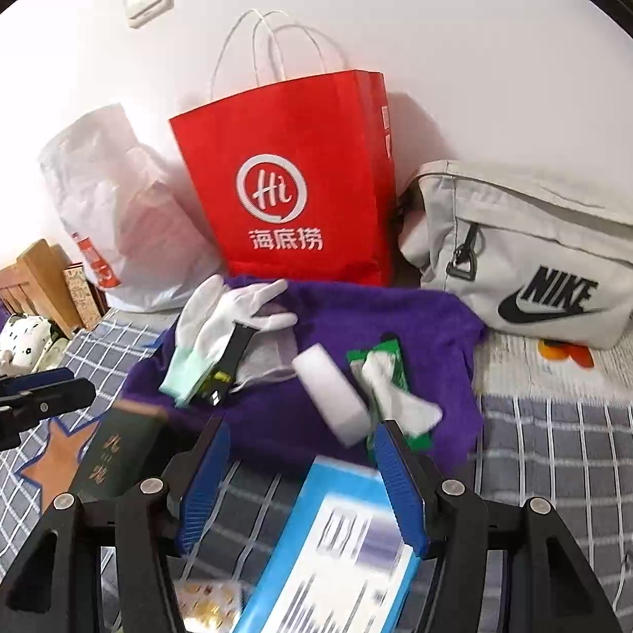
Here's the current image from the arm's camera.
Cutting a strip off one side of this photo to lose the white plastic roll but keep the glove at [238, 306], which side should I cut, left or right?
Right
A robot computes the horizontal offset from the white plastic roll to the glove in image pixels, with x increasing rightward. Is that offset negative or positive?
Negative
